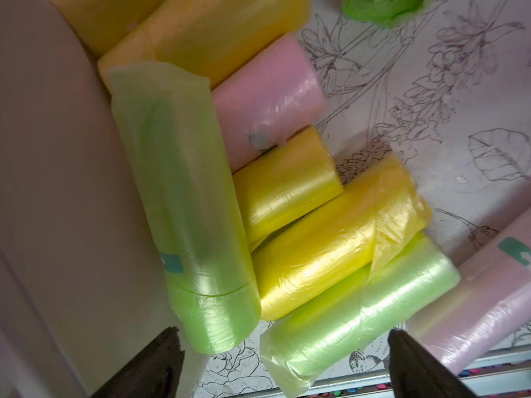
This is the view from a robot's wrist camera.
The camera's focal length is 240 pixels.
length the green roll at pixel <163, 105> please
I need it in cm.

14.7

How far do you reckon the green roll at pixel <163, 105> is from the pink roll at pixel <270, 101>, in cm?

6.0

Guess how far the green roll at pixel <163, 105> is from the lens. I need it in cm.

10.6

